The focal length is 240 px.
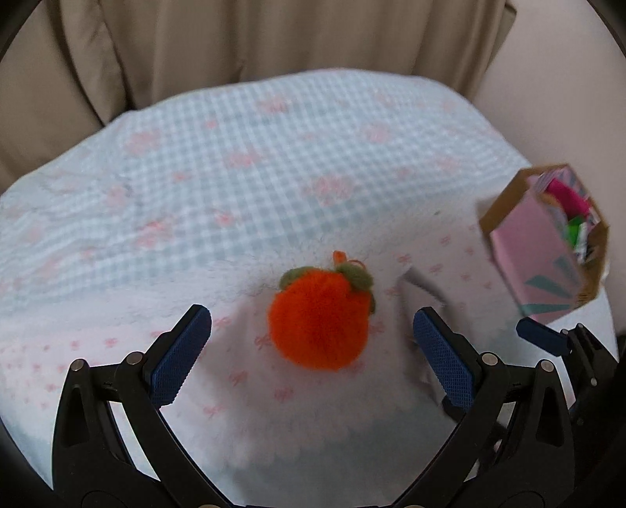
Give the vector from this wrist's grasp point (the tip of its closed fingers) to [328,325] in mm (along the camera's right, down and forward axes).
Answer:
(10, 19, 17)

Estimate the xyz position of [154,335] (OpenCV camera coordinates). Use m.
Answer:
(-0.139, 0.082, 0.165)

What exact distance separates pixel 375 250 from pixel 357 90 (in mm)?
292

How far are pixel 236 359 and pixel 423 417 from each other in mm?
165

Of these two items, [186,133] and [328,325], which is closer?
[328,325]

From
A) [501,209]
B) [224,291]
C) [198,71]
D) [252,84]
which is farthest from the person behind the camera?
[198,71]

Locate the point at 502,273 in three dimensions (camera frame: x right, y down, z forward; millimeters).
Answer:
(228, 40, 226)

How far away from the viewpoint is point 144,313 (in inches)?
6.81

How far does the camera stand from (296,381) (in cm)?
16.4

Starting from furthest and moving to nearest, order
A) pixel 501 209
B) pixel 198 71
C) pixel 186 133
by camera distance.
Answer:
pixel 198 71 > pixel 186 133 > pixel 501 209

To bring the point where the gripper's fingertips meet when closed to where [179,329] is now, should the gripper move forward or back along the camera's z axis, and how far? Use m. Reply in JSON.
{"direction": "back", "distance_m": 0.047}

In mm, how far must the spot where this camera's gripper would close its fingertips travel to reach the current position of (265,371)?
85

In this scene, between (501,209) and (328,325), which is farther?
(501,209)

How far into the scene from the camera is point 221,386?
154mm

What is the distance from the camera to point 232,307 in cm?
18.9

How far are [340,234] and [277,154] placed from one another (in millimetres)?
136

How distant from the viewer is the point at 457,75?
0.57m

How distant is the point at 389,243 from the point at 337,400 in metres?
0.15

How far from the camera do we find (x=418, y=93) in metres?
0.40

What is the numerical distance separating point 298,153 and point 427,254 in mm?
196

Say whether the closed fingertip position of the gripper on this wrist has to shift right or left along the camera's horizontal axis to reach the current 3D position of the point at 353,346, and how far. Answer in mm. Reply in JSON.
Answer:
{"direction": "right", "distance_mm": 26}

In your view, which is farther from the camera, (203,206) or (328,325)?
(203,206)

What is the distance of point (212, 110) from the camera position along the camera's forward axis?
29.3 centimetres

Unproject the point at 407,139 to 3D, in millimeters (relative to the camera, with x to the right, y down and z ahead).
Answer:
(146, -159, 337)

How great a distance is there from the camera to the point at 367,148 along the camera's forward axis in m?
0.31

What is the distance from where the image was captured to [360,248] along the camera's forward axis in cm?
23.0

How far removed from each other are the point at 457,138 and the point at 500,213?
0.750 feet
